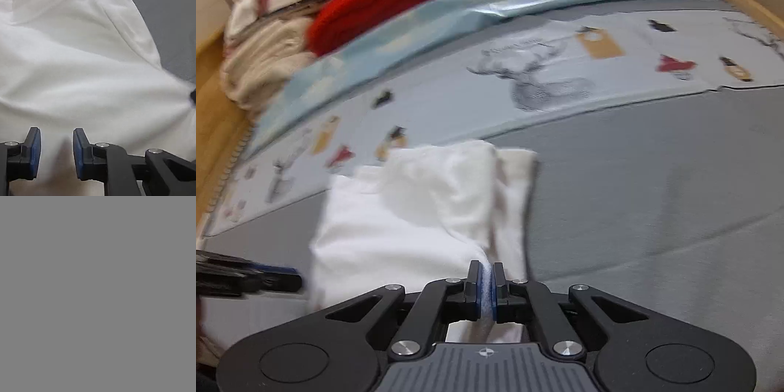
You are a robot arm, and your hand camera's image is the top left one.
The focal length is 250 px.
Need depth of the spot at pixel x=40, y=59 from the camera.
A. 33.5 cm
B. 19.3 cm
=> B. 19.3 cm
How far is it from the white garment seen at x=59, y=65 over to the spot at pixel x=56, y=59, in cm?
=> 0.6 cm
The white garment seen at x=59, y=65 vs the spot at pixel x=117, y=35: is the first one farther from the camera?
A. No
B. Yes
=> A. No
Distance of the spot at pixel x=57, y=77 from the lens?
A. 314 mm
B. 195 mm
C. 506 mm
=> B. 195 mm
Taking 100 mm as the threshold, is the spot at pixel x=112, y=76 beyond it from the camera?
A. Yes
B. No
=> A. Yes
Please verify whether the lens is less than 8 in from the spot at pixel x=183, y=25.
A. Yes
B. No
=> B. No
